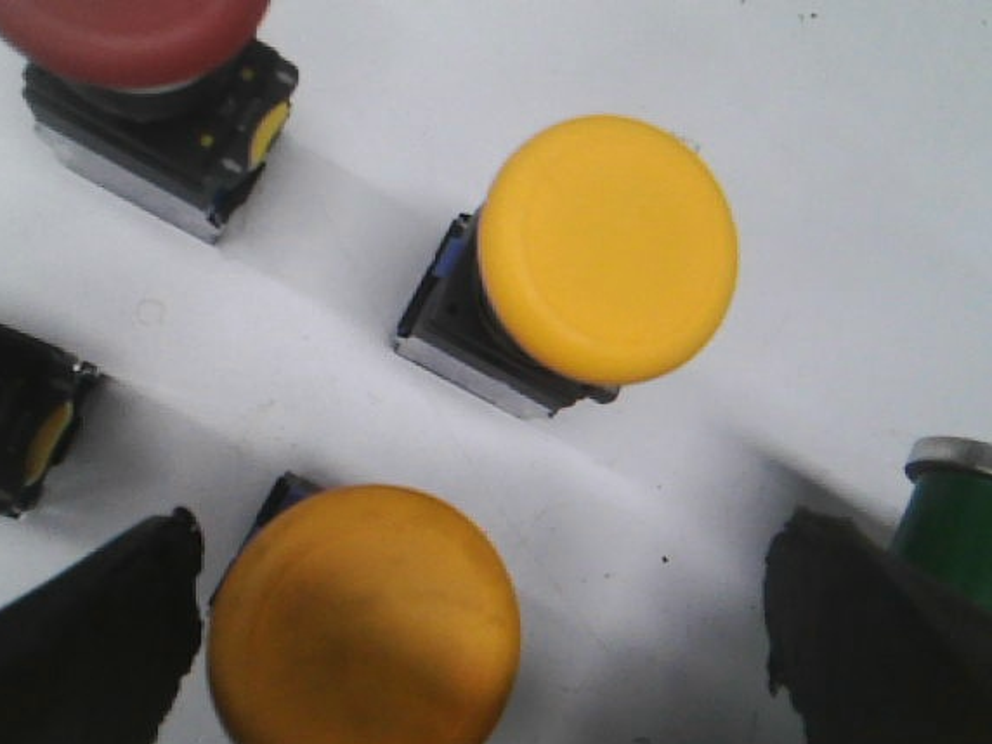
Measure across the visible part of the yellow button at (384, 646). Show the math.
Actual span ≈ 3.8 cm
Edge pixels: (208, 646), (519, 646)
Span in the image = 519 − 208 = 311 px
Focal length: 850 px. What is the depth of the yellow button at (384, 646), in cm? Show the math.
Distance from the camera = focal length × actual span / span in the image = 850 × 3.8 / 311 = 10.4 cm
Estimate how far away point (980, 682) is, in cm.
7.0
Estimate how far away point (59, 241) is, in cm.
17.1
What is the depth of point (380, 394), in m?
0.184
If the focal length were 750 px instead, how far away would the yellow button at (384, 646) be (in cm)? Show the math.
Distance from the camera = focal length × actual span / span in the image = 750 × 3.8 / 311 = 9.2 cm
